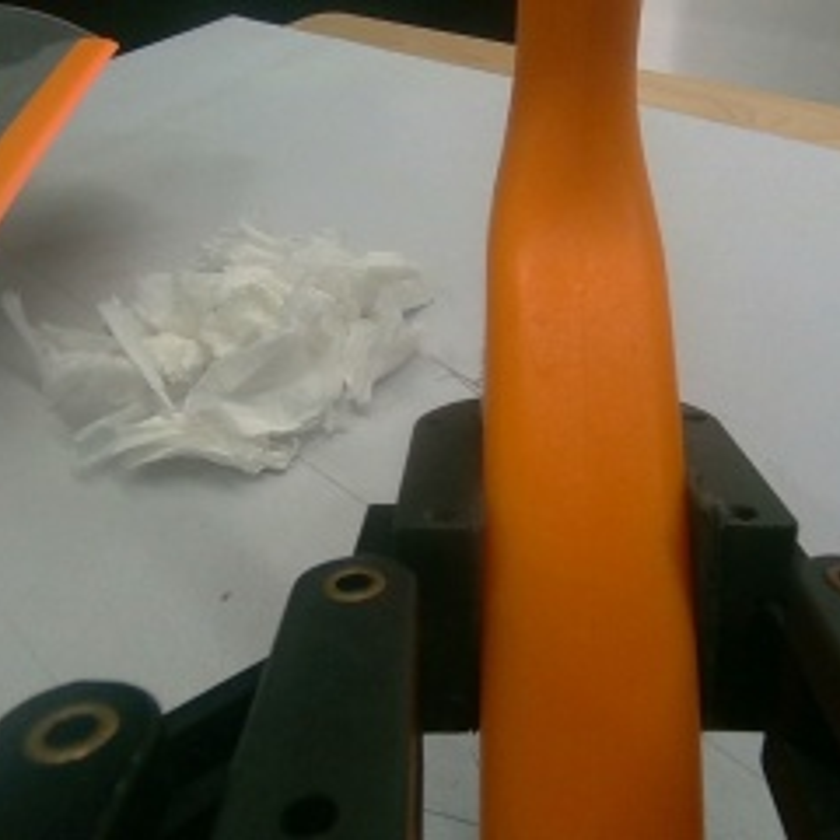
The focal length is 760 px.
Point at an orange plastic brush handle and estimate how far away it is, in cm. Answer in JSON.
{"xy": [589, 614], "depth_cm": 7.7}
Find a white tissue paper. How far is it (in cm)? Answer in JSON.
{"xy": [260, 341], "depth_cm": 25.8}
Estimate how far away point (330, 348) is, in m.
0.269
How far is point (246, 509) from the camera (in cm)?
23.8
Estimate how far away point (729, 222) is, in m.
0.341
